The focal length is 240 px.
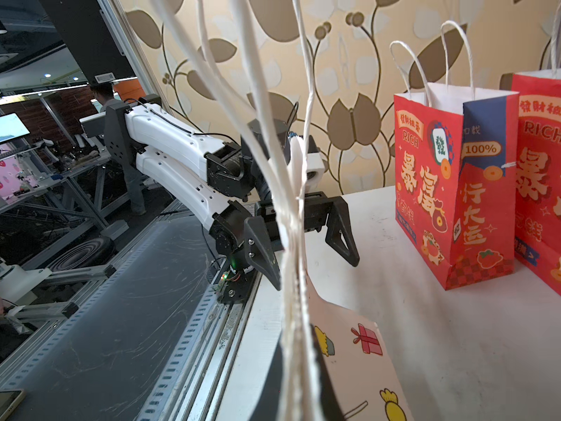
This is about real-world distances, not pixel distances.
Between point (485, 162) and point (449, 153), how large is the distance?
52mm

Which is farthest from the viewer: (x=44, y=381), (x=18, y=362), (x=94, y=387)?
(x=18, y=362)

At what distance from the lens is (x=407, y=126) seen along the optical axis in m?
0.396

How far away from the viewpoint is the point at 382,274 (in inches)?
17.10

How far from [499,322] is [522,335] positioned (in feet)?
0.083

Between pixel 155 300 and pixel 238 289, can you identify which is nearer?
pixel 238 289

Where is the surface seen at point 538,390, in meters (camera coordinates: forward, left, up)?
(0.241, -0.284, -0.186)

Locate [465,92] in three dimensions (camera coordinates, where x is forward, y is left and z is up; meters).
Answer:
(0.313, -0.264, 0.156)

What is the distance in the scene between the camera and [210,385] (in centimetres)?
38.2

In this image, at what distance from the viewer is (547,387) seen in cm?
24.0

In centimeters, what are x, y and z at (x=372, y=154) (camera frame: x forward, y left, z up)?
(70.0, -28.4, 15.9)

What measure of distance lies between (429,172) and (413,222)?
0.120 meters

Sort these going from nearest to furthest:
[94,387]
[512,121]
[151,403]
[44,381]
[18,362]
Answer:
[512,121], [151,403], [94,387], [44,381], [18,362]

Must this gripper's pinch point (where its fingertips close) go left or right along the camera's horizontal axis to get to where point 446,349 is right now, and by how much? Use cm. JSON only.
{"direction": "right", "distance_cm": 21.6}

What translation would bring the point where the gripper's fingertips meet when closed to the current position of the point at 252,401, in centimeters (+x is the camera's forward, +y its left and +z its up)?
(24.7, 4.6, -20.3)

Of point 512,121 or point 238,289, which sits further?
point 238,289

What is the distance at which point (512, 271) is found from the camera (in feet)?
1.139

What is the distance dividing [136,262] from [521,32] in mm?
1163

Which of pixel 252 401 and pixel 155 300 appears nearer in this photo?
pixel 252 401

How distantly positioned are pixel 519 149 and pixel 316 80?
0.471m

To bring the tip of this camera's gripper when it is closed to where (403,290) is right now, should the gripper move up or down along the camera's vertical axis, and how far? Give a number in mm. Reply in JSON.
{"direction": "down", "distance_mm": 79}

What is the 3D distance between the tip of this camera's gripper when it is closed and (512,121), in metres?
0.336

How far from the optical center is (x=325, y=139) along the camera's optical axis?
2.325 feet

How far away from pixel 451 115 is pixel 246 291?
45.1 cm

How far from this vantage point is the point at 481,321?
313 mm

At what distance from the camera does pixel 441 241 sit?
35.2 cm

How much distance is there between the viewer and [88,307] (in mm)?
667
